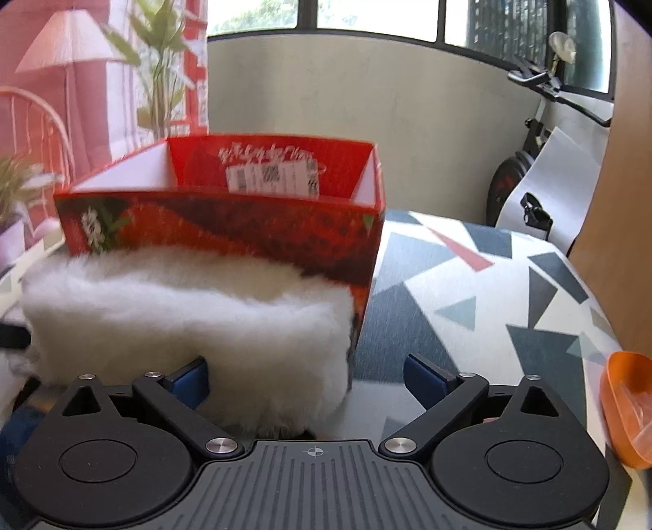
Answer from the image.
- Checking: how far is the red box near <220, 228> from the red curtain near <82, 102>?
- ~543 mm
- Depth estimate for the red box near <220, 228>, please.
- Depth: 201 mm.
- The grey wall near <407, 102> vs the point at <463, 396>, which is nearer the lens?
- It looks like the point at <463, 396> is nearer.
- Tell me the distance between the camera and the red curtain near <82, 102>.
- I'd estimate 390 mm.
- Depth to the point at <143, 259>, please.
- Maybe 190 mm.
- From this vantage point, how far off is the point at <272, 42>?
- Maybe 1227 mm.
